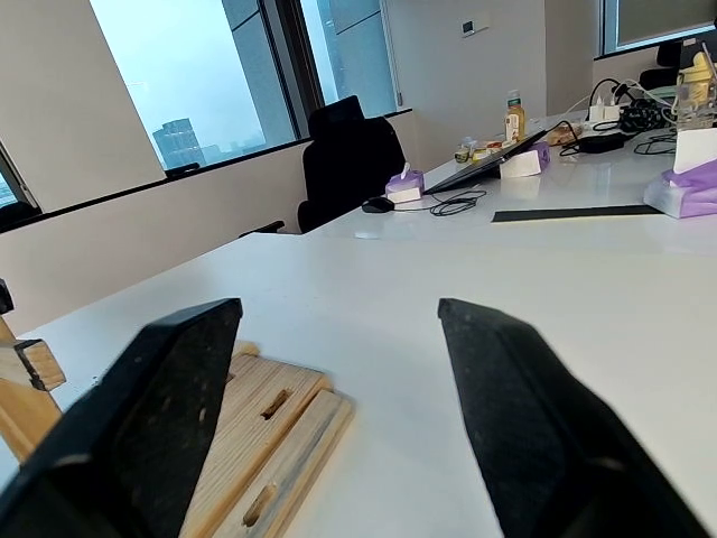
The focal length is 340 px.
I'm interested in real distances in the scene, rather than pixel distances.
| d(point (187, 425), point (108, 201)) | 147.2 cm |
| point-to-point distance point (230, 307)–point (580, 294) | 41.2 cm |
| distance camera to point (230, 307) | 9.6 cm |
| 3D distance between point (342, 114) and point (313, 460) | 160.2 cm |
